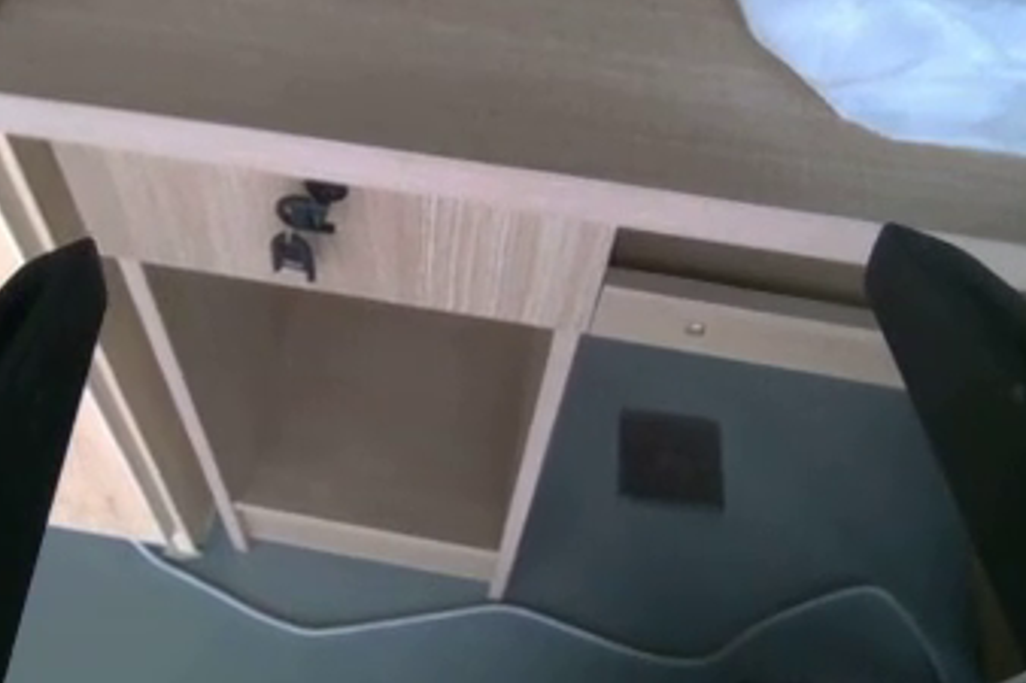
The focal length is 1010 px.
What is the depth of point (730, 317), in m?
0.54
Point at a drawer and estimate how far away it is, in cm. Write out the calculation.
Pixel: (453, 256)
Endpoints: (73, 195), (600, 278)
Size in pixels = √((600 - 73)² + (278 - 195)²) = 533 px
Actual size ≈ 28.9 cm
Depth = focal length × actual size / size in pixels = 1010 × 28.9 / 533 = 54.8 cm
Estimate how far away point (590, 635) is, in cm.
104.6
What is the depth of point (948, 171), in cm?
45.0
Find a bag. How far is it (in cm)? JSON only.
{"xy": [1006, 59], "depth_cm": 40.7}
